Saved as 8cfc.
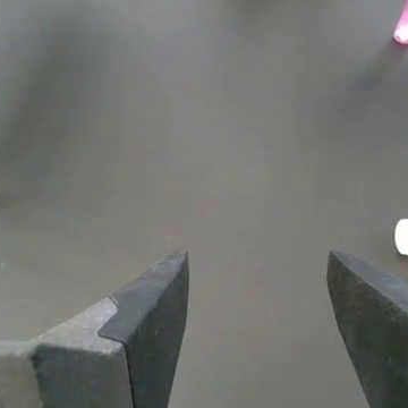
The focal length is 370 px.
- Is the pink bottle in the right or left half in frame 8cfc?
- right
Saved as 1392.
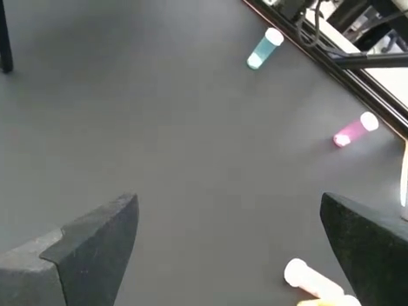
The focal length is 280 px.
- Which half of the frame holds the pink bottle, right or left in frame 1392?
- right
